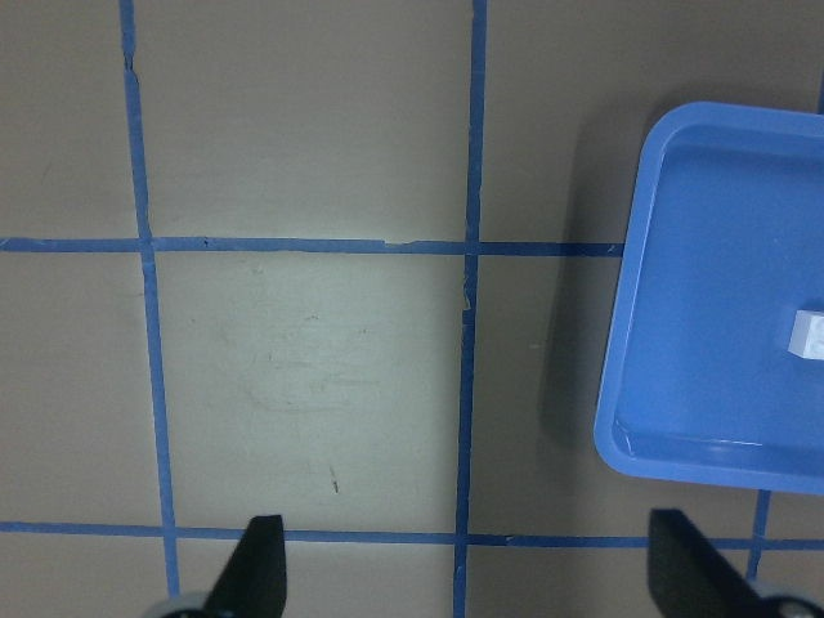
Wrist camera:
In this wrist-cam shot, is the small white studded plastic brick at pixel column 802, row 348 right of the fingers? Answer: yes
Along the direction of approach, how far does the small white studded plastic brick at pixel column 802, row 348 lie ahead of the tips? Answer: 28.1cm
